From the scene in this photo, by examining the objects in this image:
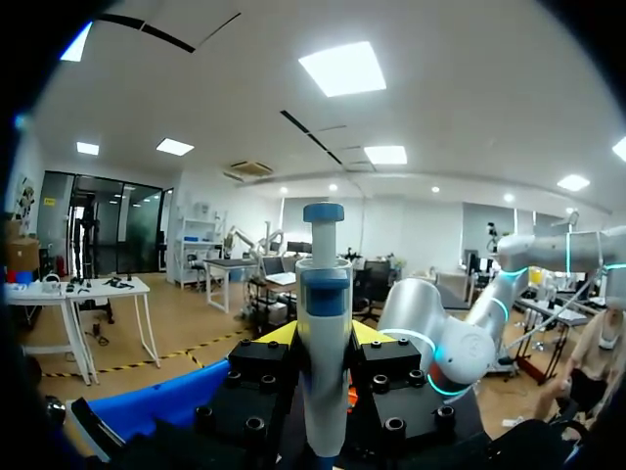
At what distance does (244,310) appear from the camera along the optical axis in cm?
279.3

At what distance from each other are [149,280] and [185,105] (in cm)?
393.9

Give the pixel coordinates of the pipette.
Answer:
(323, 284)

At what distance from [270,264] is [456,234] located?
14.623 ft

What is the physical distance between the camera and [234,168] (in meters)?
3.967

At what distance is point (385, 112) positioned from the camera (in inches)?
72.87

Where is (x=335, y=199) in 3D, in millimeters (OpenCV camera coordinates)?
(350, -1291, 5821)

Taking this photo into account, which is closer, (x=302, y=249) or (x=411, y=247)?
(x=411, y=247)

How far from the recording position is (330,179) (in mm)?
4312

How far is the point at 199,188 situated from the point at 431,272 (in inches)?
210.23

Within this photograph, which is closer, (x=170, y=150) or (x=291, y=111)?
(x=291, y=111)

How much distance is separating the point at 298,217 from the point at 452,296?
16.624 feet

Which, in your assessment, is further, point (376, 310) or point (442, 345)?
point (376, 310)

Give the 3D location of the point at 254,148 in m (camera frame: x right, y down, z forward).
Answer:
(-1.120, -1.589, 3.041)

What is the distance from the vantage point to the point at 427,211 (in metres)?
4.723

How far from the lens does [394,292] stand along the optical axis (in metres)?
0.322

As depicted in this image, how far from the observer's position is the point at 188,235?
13.185ft

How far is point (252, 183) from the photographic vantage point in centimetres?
497.2
